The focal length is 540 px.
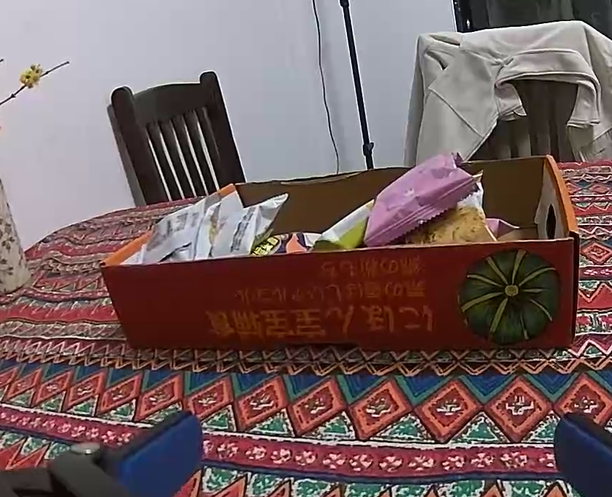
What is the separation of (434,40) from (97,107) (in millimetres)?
778

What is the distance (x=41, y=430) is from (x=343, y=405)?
20.5 cm

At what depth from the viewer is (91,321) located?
476 mm

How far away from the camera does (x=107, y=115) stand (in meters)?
1.02

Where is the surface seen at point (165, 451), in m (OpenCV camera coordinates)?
(-0.032, 0.044, 0.111)

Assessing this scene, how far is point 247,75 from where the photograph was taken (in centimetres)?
152.9

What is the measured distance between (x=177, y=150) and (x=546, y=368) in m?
1.05

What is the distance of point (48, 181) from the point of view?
88.2 cm

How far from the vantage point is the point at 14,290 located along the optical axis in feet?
2.10

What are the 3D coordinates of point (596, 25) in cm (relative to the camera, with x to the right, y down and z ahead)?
(110.6, -91.1, 177.7)

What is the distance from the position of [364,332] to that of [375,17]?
69.94 inches

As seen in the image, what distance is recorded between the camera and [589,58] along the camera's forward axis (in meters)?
1.07

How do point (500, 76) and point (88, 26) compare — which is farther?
point (500, 76)

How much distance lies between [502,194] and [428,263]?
22.7 centimetres

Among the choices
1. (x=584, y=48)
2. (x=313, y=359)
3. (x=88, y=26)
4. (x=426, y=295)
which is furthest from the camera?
(x=584, y=48)

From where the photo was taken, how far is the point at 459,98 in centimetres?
120.7

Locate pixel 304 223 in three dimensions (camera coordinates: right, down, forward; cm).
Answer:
(-0.2, -2.6, 56.3)

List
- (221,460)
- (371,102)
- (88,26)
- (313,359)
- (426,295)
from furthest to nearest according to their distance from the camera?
(371,102) > (88,26) > (313,359) > (426,295) > (221,460)

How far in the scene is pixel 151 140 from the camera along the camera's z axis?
3.650ft

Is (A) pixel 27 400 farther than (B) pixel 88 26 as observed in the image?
No

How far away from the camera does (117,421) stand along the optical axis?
312 mm

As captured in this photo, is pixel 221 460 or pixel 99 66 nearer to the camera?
pixel 221 460

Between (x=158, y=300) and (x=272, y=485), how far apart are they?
180mm
